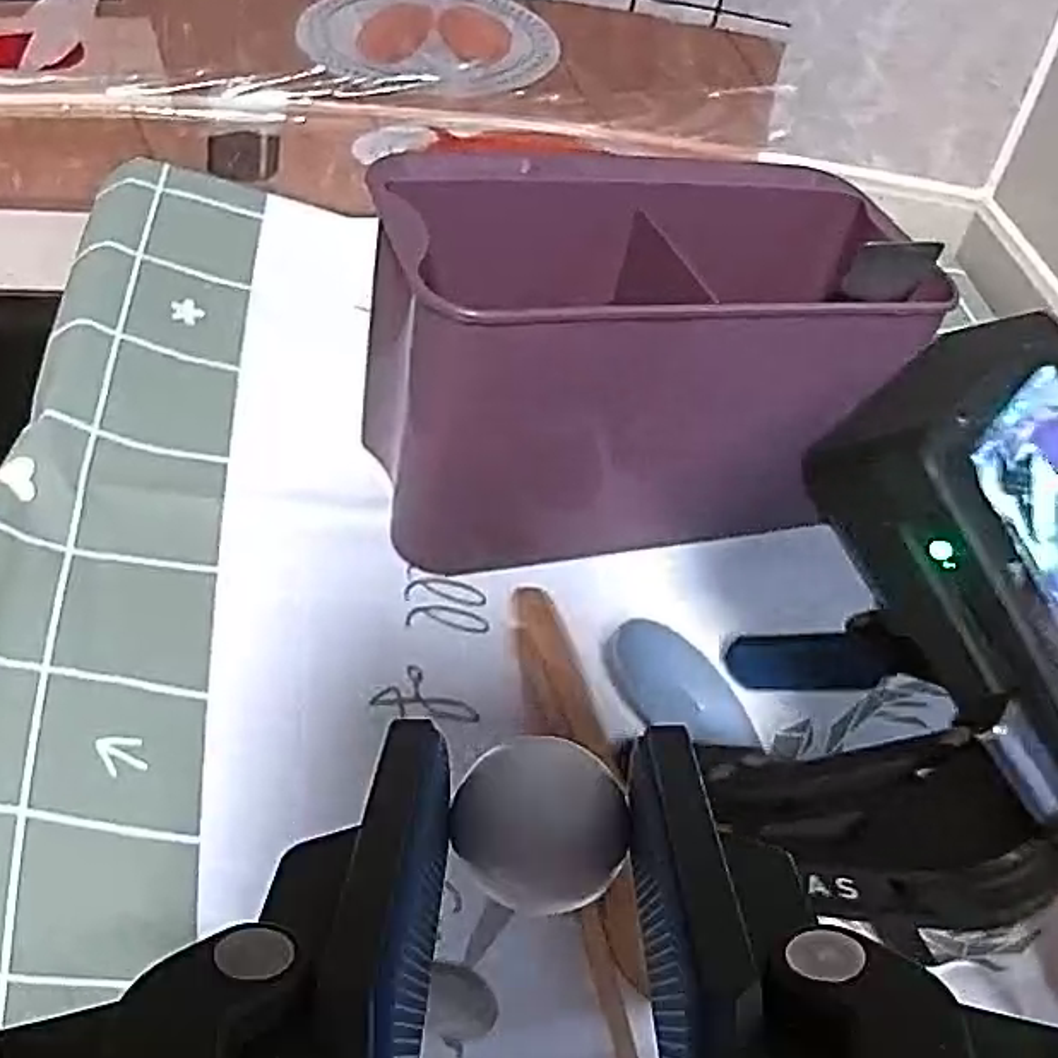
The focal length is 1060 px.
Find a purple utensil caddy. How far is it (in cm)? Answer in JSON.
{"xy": [608, 356], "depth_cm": 29.6}
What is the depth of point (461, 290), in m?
0.352
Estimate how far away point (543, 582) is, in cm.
35.1
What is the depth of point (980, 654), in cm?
17.1
